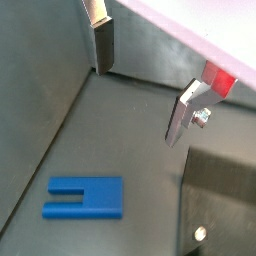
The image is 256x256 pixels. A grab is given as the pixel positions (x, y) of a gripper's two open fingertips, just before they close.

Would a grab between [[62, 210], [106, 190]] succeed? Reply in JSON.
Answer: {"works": false, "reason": "too_narrow"}

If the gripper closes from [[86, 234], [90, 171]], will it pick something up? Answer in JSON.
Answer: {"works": true}

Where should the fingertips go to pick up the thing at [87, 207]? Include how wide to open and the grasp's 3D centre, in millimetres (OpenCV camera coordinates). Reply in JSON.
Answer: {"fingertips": [[81, 231], [88, 173]], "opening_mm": 60, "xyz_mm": [-54, 72, 210]}

